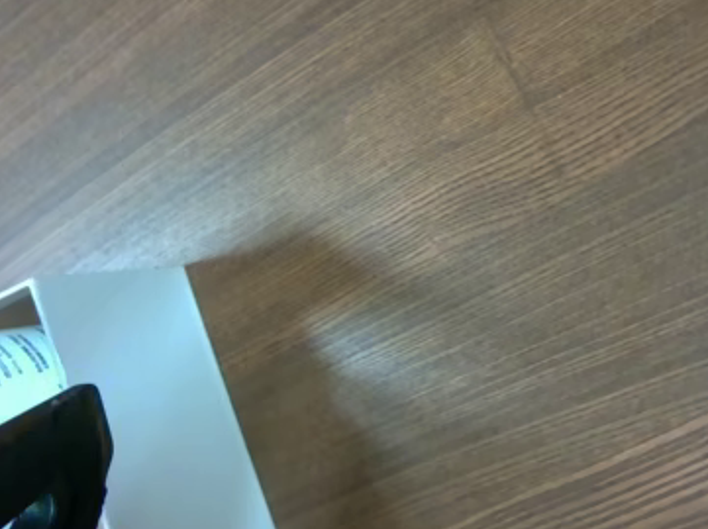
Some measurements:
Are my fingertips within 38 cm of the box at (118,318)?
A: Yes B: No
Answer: A: Yes
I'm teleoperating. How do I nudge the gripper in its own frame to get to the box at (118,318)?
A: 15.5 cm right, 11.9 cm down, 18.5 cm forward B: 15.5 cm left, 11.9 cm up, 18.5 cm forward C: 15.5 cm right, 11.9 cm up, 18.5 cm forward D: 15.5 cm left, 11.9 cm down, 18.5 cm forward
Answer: D: 15.5 cm left, 11.9 cm down, 18.5 cm forward
